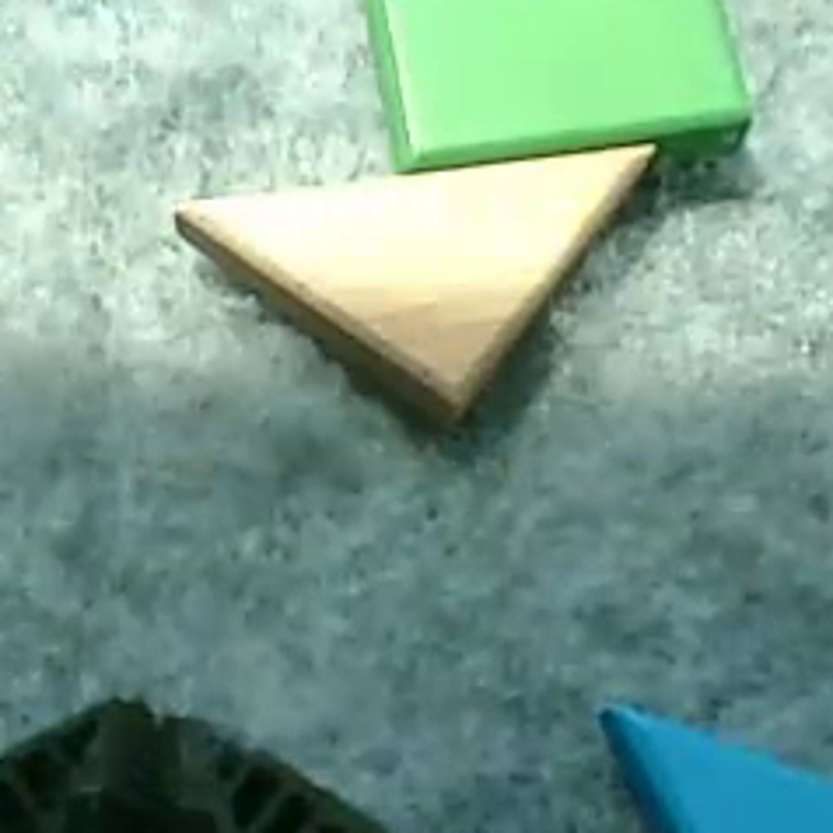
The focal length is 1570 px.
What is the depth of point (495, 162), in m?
0.158
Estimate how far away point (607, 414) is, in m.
0.159
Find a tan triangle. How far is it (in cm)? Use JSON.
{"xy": [418, 274], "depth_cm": 15.4}
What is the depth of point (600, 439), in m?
0.158
